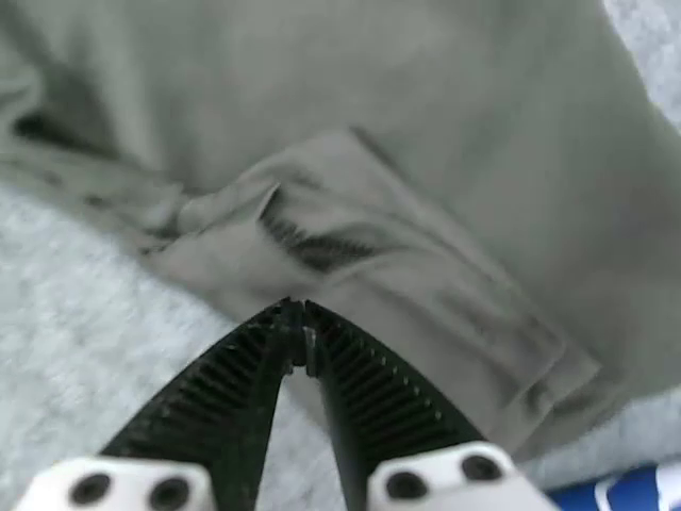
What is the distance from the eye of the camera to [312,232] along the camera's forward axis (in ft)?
0.468

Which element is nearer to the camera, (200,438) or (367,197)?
(200,438)

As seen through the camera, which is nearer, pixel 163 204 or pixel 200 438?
pixel 200 438

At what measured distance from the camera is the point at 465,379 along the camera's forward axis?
0.162 m

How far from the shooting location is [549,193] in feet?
0.458

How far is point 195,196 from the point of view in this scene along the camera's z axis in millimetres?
143

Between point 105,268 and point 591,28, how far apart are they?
0.511 feet

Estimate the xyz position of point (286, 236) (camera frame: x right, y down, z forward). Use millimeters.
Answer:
(-14, -3, 143)

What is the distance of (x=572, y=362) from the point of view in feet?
0.516

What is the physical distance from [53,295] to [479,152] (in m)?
0.141

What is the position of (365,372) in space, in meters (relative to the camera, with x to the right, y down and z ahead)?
(0.007, 0.026, 0.103)

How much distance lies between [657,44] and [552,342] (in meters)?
0.091

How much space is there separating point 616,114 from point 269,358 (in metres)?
0.111

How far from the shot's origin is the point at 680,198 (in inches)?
5.41

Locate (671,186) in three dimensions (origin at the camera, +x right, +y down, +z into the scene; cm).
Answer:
(9.5, -1.7, 13.7)

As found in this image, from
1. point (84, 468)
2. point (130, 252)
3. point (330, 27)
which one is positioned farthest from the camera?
point (130, 252)

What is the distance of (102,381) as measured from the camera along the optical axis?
0.570 feet

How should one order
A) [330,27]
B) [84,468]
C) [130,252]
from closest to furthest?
1. [84,468]
2. [330,27]
3. [130,252]

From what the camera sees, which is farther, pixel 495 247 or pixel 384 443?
pixel 495 247

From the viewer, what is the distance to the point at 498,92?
134 mm

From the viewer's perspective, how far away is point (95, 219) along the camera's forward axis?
5.71 inches
